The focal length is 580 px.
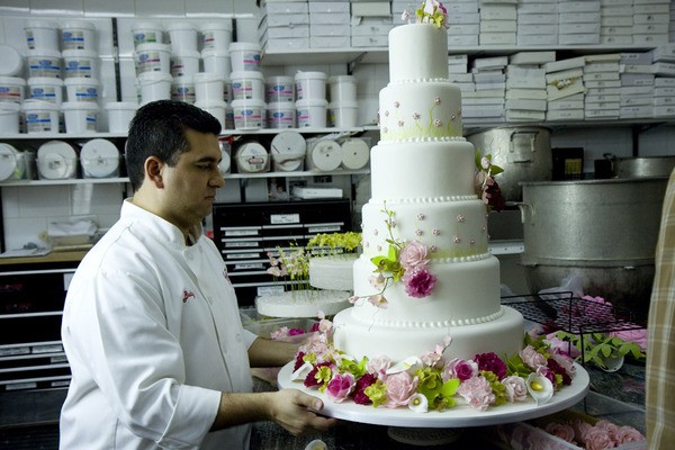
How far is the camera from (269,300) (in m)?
2.39

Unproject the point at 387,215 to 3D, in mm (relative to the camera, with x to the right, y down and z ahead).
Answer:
(132, -25, 1536)

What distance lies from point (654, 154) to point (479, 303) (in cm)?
378

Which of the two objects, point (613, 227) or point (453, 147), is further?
point (613, 227)

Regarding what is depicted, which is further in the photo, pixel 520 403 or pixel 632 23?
pixel 632 23

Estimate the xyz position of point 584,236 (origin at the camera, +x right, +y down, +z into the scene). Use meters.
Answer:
(1.04, 0.05, 2.46)

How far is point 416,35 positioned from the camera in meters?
1.57

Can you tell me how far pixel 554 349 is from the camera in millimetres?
1652

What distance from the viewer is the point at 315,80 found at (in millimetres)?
3918

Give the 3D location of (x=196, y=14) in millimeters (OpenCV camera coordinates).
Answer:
(-1028, -1535, 4246)

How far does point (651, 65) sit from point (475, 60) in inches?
48.6

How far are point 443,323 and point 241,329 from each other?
61 cm

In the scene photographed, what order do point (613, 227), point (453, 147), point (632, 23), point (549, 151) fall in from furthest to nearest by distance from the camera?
point (632, 23), point (549, 151), point (613, 227), point (453, 147)

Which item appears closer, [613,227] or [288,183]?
[613,227]

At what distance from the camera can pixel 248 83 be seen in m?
3.78

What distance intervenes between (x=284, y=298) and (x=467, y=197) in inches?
43.7

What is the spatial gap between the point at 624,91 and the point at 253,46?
255 cm

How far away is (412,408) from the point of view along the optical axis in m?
1.28

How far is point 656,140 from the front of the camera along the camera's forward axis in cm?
457

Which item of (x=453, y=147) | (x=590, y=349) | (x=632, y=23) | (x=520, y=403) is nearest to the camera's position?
(x=520, y=403)

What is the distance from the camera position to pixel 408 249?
146 cm

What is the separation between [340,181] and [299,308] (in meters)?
2.22

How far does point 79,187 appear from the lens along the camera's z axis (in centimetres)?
409
